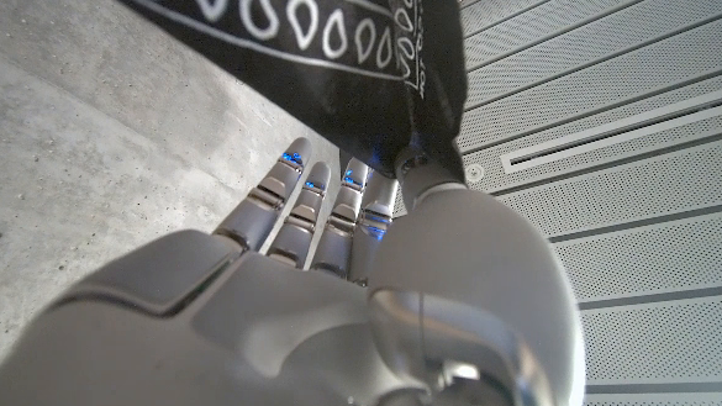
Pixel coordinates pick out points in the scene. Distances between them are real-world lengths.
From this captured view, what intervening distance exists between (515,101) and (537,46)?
0.270 meters

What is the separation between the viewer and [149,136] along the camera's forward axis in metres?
0.534

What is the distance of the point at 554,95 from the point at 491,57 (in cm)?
33.5

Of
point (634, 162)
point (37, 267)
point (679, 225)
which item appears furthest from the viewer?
point (634, 162)

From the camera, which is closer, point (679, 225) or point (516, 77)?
point (679, 225)

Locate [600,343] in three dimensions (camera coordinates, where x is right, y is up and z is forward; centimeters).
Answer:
(67.4, -36.7, 77.4)

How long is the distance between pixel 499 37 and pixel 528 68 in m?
0.232

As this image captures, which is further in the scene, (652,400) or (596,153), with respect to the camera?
(596,153)

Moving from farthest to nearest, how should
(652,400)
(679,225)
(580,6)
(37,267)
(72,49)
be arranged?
1. (580,6)
2. (679,225)
3. (652,400)
4. (72,49)
5. (37,267)

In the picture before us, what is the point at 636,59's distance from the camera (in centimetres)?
100.9

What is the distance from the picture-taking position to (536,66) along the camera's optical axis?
1.169m

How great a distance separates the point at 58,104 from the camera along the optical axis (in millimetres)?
417

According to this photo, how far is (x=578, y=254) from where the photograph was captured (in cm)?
87.2

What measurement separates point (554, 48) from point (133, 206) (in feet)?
4.959

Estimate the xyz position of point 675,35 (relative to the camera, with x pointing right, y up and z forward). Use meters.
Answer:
(1.101, 0.542, 0.982)

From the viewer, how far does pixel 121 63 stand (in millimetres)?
518

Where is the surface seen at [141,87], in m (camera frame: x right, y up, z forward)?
(-0.436, 0.212, 0.543)

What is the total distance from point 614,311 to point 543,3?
1222 millimetres

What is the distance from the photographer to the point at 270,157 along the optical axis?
87.3cm

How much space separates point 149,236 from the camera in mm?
492

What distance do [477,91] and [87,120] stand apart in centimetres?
130.4

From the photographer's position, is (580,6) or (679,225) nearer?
(679,225)

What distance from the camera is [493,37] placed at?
1314mm
